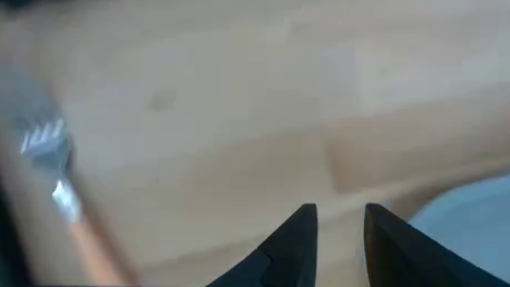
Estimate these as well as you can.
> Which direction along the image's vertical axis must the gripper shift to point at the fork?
up
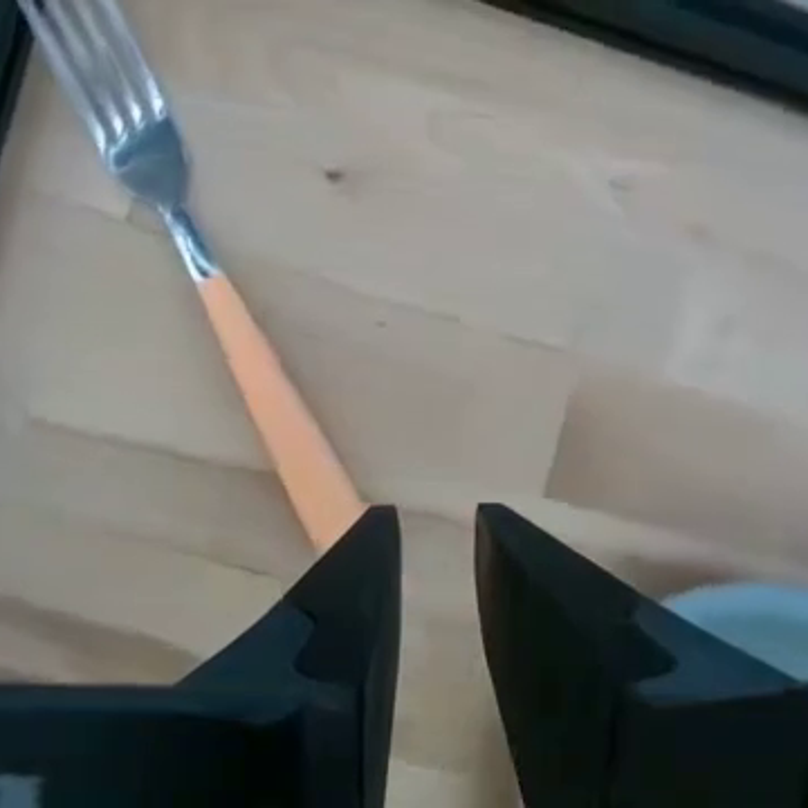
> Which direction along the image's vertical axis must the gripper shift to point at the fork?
up
